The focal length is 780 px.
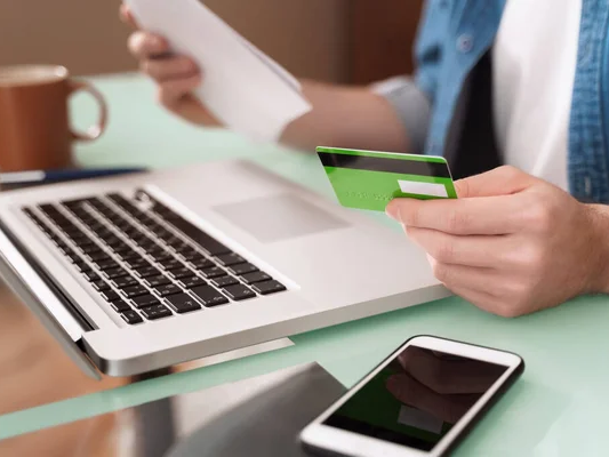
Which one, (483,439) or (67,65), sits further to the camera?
(67,65)

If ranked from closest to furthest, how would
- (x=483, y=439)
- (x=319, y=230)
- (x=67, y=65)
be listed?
1. (x=483, y=439)
2. (x=319, y=230)
3. (x=67, y=65)

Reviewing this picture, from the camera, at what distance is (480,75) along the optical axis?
3.22ft

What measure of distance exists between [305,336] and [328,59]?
7.61 feet

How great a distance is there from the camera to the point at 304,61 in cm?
273

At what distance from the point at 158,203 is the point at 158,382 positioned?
0.31m

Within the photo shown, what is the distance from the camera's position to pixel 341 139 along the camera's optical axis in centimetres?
102

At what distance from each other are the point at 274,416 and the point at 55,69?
700mm

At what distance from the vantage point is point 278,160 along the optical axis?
3.29ft

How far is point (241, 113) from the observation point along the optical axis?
888 millimetres

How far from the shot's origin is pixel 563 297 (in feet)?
1.89

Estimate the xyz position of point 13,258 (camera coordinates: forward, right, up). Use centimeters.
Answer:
(65, -24, -3)

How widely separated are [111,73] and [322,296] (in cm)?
205

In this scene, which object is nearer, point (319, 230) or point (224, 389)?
point (224, 389)

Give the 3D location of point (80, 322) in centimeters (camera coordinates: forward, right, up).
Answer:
(53, -15, -6)

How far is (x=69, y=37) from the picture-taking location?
2.34 m

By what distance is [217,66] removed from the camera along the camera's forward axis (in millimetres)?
853

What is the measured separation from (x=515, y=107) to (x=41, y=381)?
25.8 inches

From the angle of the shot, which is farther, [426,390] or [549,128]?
[549,128]

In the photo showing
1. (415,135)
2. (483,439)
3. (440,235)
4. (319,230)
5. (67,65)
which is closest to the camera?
(483,439)

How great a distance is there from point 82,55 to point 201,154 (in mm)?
1521

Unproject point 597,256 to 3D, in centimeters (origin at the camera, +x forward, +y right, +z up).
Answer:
(58, 22, -2)

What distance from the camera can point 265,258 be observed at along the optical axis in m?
0.63
